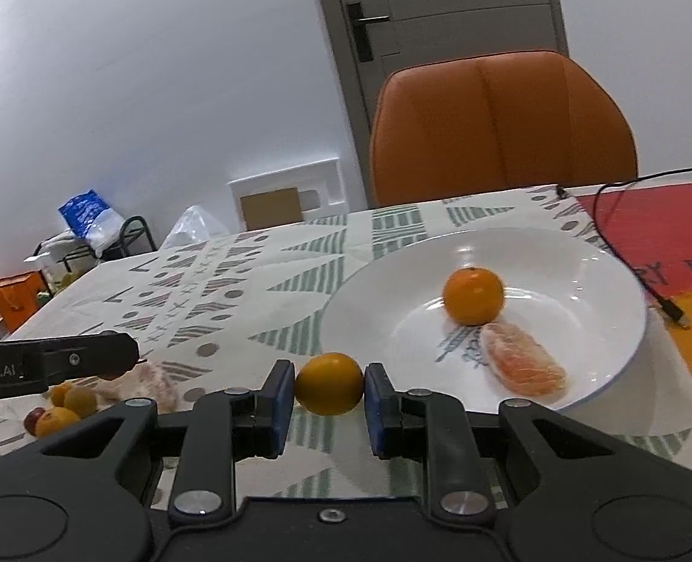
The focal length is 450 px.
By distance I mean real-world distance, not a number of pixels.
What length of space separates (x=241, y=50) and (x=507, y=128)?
1.235m

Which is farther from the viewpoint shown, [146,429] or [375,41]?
[375,41]

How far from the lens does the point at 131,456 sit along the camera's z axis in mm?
70

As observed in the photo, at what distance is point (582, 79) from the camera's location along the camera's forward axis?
673 millimetres

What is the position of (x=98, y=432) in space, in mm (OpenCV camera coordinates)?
(-49, 31, 77)

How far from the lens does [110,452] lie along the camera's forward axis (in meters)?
0.067

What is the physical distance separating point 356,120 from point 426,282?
1.440 m

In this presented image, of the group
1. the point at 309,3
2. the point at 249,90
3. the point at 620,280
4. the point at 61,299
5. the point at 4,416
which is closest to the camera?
the point at 620,280

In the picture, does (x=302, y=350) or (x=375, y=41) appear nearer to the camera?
(x=302, y=350)

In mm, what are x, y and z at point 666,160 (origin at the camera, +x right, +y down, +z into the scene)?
(862, -312, 965)

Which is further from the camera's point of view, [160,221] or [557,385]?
[160,221]

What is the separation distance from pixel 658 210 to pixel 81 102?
84.54 inches

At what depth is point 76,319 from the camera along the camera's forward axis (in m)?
0.475

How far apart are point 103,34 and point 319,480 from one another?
80.48 inches

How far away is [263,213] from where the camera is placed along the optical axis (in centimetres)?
180.2

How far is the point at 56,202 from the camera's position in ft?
6.403

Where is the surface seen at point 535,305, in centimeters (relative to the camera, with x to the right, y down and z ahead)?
(13.3, 1.8, 30.1)

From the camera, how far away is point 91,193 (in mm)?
1874

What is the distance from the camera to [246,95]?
64.86 inches

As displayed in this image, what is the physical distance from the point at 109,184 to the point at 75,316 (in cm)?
166.7

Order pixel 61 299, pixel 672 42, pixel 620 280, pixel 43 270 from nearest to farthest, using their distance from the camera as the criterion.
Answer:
1. pixel 620 280
2. pixel 61 299
3. pixel 672 42
4. pixel 43 270

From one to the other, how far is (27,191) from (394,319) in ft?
7.877

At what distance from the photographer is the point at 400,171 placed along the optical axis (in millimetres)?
706
